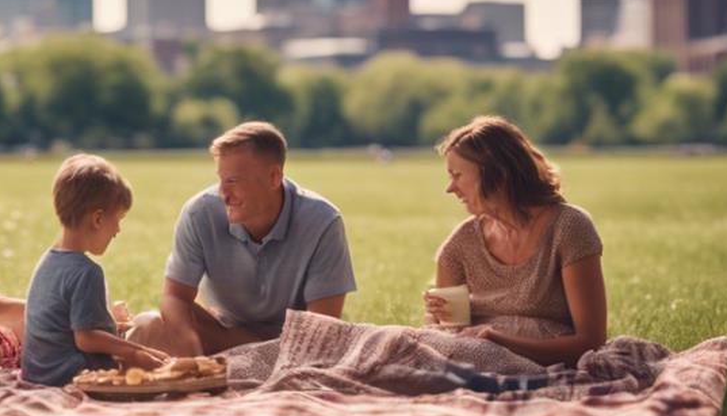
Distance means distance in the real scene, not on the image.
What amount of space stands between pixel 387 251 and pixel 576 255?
989cm

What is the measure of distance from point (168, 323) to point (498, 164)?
193 cm

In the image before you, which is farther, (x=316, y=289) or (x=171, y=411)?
(x=316, y=289)

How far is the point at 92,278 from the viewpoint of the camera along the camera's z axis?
756 centimetres

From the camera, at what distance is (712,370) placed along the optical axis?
25.5 feet

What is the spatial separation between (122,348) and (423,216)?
63.4ft

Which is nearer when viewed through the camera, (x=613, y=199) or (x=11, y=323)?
(x=11, y=323)

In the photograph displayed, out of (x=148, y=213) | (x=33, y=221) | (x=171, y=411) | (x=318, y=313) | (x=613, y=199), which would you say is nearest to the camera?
(x=171, y=411)

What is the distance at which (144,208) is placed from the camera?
26710 millimetres

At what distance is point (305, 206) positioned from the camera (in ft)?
27.5

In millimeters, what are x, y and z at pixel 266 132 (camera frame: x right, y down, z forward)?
(-497, -386, 8125)

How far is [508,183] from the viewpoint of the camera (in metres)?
7.90

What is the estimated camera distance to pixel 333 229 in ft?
27.4

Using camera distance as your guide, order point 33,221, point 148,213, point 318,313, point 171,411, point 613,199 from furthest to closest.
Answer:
point 613,199 > point 148,213 > point 33,221 > point 318,313 > point 171,411

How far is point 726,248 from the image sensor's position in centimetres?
1792

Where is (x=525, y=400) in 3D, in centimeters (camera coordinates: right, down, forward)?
(71, 85, 716)

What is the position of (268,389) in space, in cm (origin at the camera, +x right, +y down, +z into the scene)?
(-44, 84, 743)

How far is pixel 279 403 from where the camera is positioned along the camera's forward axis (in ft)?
22.5

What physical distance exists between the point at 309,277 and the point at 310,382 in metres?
1.10

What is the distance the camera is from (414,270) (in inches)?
606

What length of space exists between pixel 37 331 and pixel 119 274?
6258 millimetres

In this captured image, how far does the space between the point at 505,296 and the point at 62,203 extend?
229 cm

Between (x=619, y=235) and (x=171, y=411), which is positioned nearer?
(x=171, y=411)
